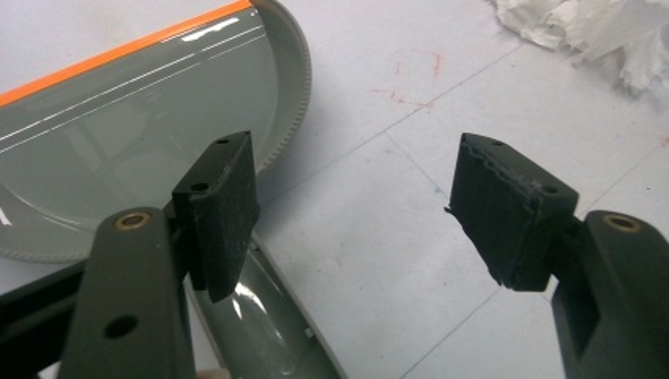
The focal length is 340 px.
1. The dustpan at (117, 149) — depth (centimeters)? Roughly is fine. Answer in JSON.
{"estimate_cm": 18}
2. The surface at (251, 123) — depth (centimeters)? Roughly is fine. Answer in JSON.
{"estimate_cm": 18}
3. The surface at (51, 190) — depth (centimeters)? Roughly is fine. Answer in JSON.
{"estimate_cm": 17}
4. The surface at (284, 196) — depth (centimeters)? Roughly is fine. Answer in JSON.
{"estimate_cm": 17}
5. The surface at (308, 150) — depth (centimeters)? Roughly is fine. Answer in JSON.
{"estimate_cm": 18}
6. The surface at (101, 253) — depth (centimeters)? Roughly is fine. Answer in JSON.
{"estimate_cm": 7}
